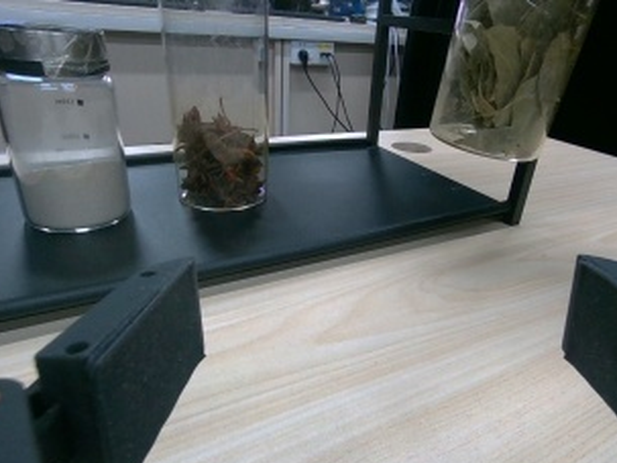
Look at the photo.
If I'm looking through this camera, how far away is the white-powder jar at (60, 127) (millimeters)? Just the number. 228
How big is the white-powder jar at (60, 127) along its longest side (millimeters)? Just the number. 106
